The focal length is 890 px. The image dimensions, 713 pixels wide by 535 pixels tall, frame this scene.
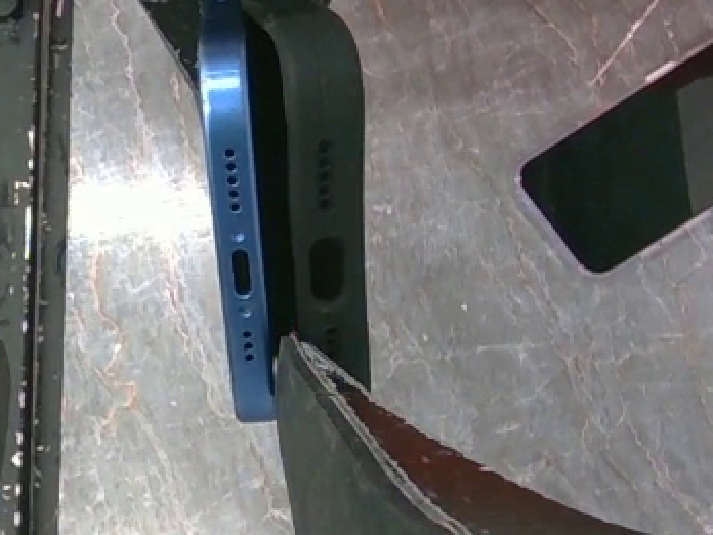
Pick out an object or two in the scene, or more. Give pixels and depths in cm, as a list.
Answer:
- tabletop (560, 441): 48.1 cm
- phone case (320, 154): 13.7 cm

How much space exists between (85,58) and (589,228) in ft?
0.975

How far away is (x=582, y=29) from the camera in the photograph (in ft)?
1.705

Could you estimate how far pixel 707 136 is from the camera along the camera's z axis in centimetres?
50.6

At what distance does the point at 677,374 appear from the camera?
1.604ft

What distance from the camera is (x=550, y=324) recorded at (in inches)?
19.32

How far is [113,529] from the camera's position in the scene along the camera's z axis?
1.518 ft

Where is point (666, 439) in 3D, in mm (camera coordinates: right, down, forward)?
(148, 85, 483)

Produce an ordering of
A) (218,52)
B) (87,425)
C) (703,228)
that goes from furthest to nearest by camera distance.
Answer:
(703,228), (87,425), (218,52)

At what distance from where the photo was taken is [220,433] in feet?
1.556

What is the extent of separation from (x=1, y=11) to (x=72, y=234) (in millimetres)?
146

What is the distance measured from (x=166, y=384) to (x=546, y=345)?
0.655ft

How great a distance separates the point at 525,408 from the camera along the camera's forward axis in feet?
1.583

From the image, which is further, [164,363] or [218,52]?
[164,363]

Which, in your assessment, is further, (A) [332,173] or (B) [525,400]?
(B) [525,400]

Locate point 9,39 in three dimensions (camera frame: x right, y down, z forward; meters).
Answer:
(-0.210, -0.139, 0.506)

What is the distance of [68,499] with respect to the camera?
1.525 ft

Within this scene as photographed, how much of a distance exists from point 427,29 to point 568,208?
126 mm
